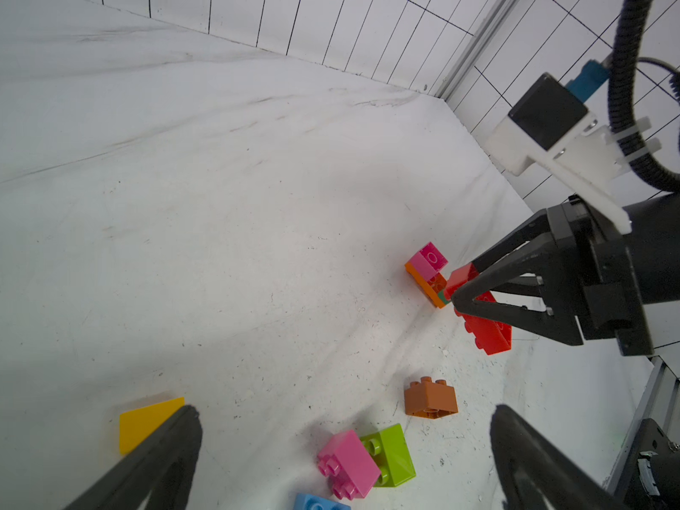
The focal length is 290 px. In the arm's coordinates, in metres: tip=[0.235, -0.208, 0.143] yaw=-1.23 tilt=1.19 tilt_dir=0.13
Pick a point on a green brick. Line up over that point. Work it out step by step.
Green brick: at (386, 447)
Spot straight below the gripper: (253, 457)
Offset right in the image ~ 0.083 m
Offset up in the image ~ 0.007 m
Image right, in the arm's axes = (cos(yaw), sin(yaw)) = (cos(-1.23), sin(-1.23)) = (0.334, -0.942)
Image up, in the arm's axes = (-sin(yaw), cos(yaw)) = (0.942, 0.334)
Move = offset right * image right + offset up * image up = 0.083 * (0.334, -0.942) + 0.007 * (0.942, 0.334) = (0.034, -0.076) m
Target = tip + move = (0.235, -0.208) + (0.034, -0.076) = (0.269, -0.284) m
Distance to move = sqrt(0.034**2 + (-0.076)**2) = 0.083 m
Lined up already (within 0.02 m)? 0.083 >= 0.02, so no
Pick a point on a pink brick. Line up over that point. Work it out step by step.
Pink brick: at (347, 464)
Spot straight below the gripper: (253, 457)
Offset right in the image ~ 0.053 m
Offset up in the image ~ -0.004 m
Image right, in the arm's axes = (cos(yaw), sin(yaw)) = (cos(-1.23), sin(-1.23)) = (0.334, -0.942)
Image up, in the arm's axes = (-sin(yaw), cos(yaw)) = (0.942, 0.334)
Move = offset right * image right + offset up * image up = 0.053 * (0.334, -0.942) + (-0.004) * (0.942, 0.334) = (0.014, -0.051) m
Target = tip + move = (0.235, -0.208) + (0.014, -0.051) = (0.249, -0.259) m
Distance to move = sqrt(0.014**2 + (-0.051)**2) = 0.053 m
Lined up already (within 0.02 m)? 0.053 >= 0.02, so no
